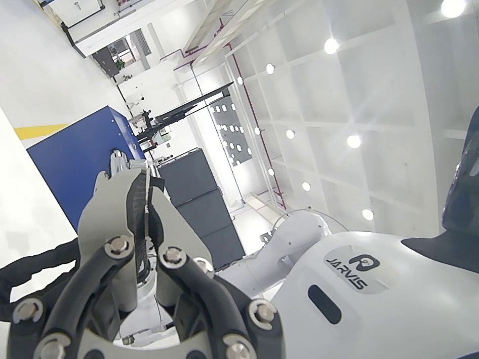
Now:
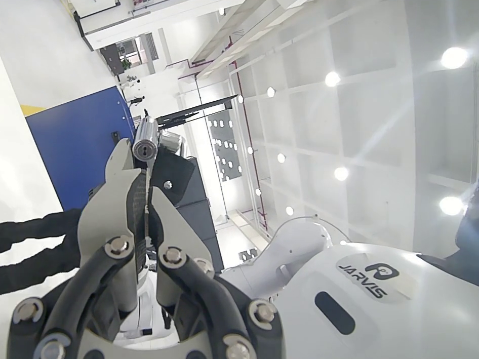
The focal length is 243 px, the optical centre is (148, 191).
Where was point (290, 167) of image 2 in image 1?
[301, 142]
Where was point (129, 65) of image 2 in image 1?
[123, 64]
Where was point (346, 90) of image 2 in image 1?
[347, 55]
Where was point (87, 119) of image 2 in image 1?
[85, 140]
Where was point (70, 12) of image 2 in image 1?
[57, 24]
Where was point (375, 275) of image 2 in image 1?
[358, 267]
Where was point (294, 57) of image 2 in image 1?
[289, 30]
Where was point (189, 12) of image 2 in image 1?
[175, 3]
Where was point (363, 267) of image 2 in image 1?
[347, 260]
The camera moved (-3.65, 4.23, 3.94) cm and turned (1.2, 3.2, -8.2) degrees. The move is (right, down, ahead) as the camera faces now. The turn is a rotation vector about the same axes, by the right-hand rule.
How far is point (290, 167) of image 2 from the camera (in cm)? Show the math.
Same point in image 1: (301, 142)
Lens distortion: small
With the camera's turn undone = (301, 142) rotated by (-1.2, -3.2, 8.2) degrees = (287, 169)
Shift in x = 287 - 290 = -3 px, too small to triangulate
Depth by eye ≈ 595.8 cm
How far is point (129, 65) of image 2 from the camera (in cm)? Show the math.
Same point in image 1: (123, 64)
Lens distortion: small
With the camera's turn undone = (123, 64) rotated by (-1.2, -3.2, 8.2) degrees = (128, 67)
Shift in y = 67 - 65 = 2 px, too small to triangulate
Depth by eye ≈ 657.1 cm
